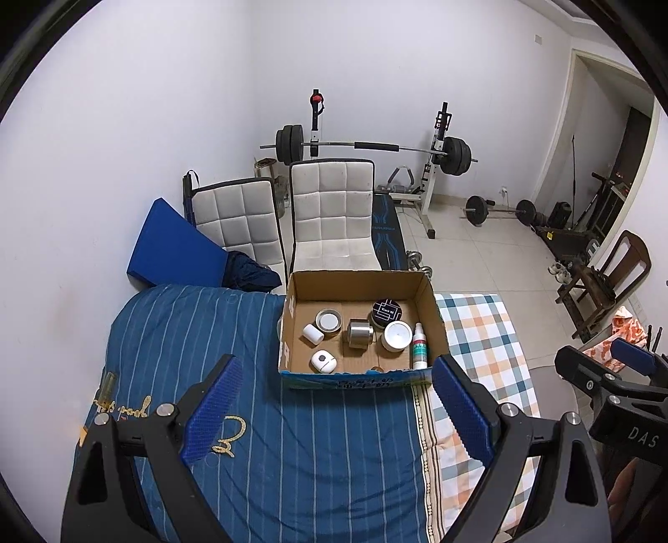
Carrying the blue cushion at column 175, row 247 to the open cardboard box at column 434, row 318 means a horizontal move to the right in the frame.
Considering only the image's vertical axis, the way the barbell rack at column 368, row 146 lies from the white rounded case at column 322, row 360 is up.
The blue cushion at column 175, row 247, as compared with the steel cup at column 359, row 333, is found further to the left in the image.
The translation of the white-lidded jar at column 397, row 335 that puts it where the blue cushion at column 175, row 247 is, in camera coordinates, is 68.1 cm left, 23.9 cm up and 20.6 cm forward.
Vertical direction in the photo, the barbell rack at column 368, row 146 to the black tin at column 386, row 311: down.
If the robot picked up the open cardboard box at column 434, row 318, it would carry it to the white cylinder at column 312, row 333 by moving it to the left in the frame.
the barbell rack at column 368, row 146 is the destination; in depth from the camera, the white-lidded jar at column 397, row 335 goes farther
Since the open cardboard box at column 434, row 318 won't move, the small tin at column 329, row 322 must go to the right in the image to meet it.
